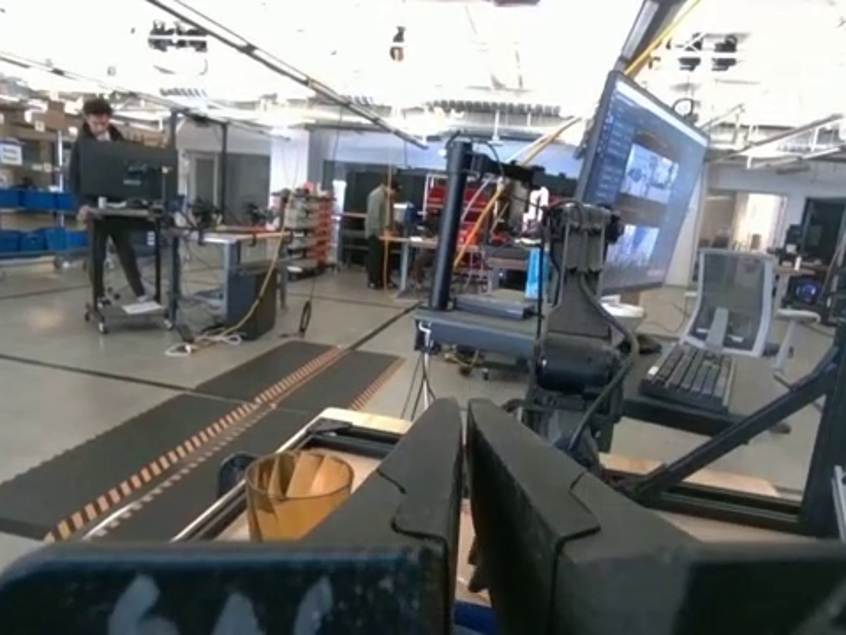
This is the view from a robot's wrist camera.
What is the two-direction offset between the gripper axis and the cup at (298, 482)? A rough figure will do. Left 4 inches and down 10 inches
How far past the fingertips, in the pointing direction, is the cup at (298, 482)? A rough figure will do. Approx. 13 inches
